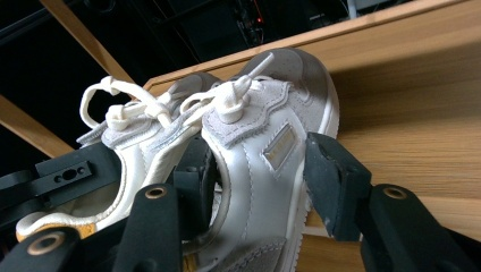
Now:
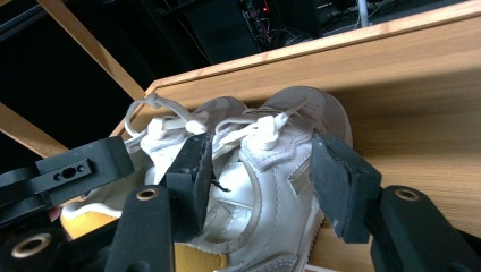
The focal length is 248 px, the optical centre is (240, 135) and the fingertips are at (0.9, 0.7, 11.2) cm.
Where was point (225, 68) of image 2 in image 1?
[219, 63]
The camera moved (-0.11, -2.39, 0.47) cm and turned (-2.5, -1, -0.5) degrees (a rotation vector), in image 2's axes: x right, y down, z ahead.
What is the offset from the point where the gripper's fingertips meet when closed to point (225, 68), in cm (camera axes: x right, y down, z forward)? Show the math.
In image 1: (219, 63)
Lens distortion: small
Corrected for the turn = (219, 63) rotated by (2.5, 1, 0.5) degrees = (224, 51)
Disparity in y = 51 − 68 = -17 px
Pixels from centre = 51 − 135 = -84 px
Depth = (focal length × move down − pixels from centre × move ahead) / disparity = (248 × (-2.39) − (-84) × 0.47) / (-17) = (-592.72 − (-39.48)) / (-17) = -553.24 / (-17) = 32.5 cm
Right of the camera = (x − centre x) × depth / focal length = (225 − 240) × 32.5 / 248 = -2.0 cm
Down from the camera = (y − centre y) × depth / focal length = (68 − 135) × 32.5 / 248 = -8.8 cm
Offset = (right, down, depth) − fingertips = (-2.0, -8.8, 32.5) − (0.9, 0.7, 11.2) = (-2.9, -9.5, 21.3) cm
Between the fingers? no
